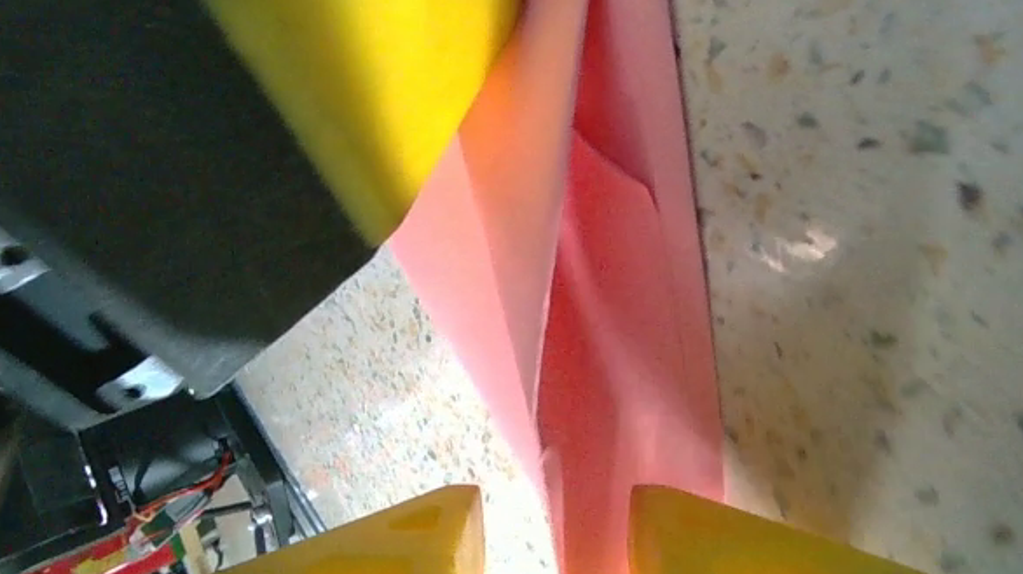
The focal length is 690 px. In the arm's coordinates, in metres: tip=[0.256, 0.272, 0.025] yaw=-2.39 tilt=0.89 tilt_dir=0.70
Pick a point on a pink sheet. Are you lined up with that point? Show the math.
Pink sheet: at (549, 250)
Spot straight below the gripper: (631, 472)
Error right in the picture ~ -0.015 m
Error up in the picture ~ 0.031 m
Picture right, in the arm's axes = (cos(yaw), sin(yaw)) = (cos(-2.39), sin(-2.39)) = (-0.731, -0.683)
Picture up, in the arm's axes = (-sin(yaw), cos(yaw)) = (0.683, -0.731)
Move = error right * picture right + error up * picture up = -0.015 * (-0.731, -0.683) + 0.031 * (0.683, -0.731) = (0.032, -0.012) m
Goal = tip + move = (0.256, 0.272) + (0.032, -0.012) = (0.288, 0.260) m
Distance to move = sqrt(0.032**2 + (-0.012)**2) = 0.034 m
Lined up (within 0.02 m)? 0.034 >= 0.02, so no
